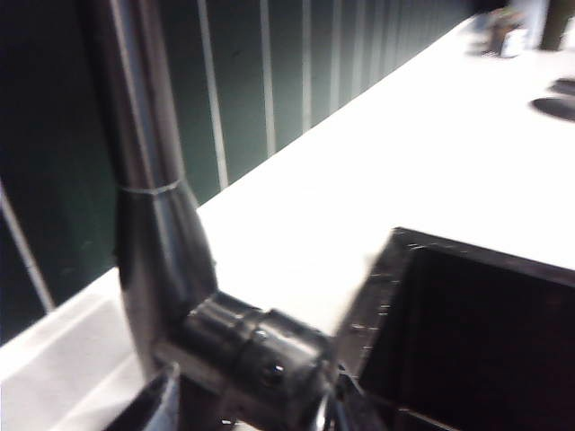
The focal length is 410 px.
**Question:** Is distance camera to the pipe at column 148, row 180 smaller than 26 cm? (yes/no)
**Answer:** yes

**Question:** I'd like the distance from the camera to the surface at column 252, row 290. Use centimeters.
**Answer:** 31.2

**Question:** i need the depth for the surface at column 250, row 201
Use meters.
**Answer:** 0.359

